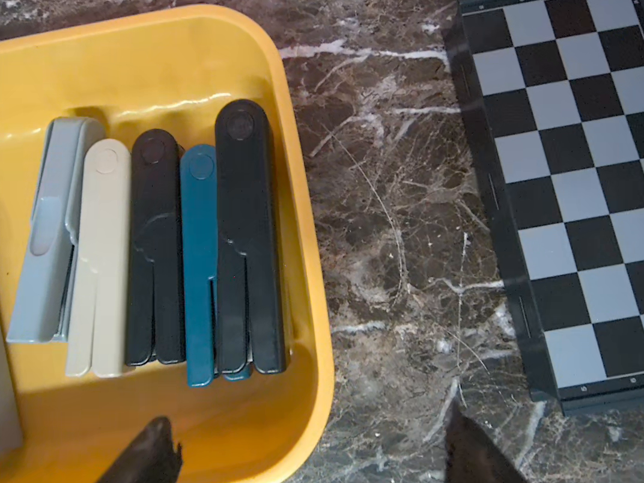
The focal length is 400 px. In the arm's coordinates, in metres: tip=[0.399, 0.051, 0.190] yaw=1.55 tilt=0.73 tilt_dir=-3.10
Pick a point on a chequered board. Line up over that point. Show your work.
Chequered board: at (634, 289)
Going straight down, the gripper lands at: (319, 377)
Error right in the picture ≈ 0.181 m
Error up in the picture ≈ 0.044 m
Picture right, in the arm's axes = (cos(yaw), sin(yaw)) = (cos(1.55), sin(1.55)) = (0.021, 1.000)
Picture up, in the arm's axes = (-sin(yaw), cos(yaw)) = (-1.000, 0.021)
Move = error right * picture right + error up * picture up = 0.181 * (0.021, 1.000) + 0.044 * (-1.000, 0.021) = (-0.040, 0.182) m
New position = tip + move = (0.399, 0.051) + (-0.040, 0.182) = (0.359, 0.233) m
Length of the move = sqrt((-0.040)^2 + 0.182^2) = 0.186 m
Lined up to begin with (within 0.02 m)? 0.186 >= 0.02, so no
